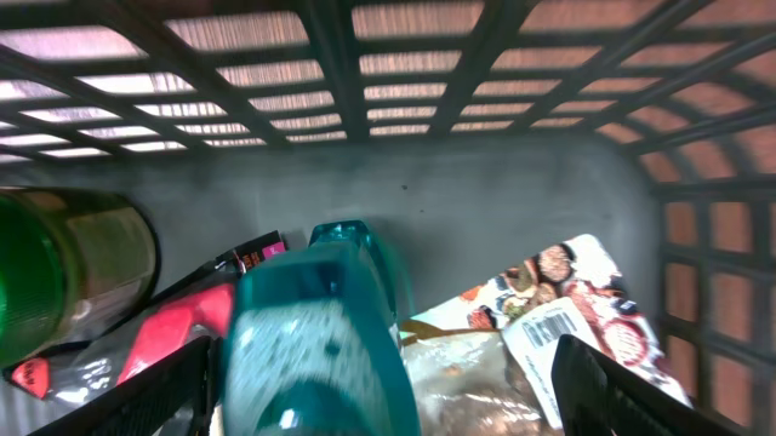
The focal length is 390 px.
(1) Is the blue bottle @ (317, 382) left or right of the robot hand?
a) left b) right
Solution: a)
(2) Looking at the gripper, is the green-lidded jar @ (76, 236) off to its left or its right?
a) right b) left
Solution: b)
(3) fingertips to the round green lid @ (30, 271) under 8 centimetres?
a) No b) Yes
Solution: a)
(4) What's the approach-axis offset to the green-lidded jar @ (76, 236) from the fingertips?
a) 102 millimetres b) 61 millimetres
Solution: b)
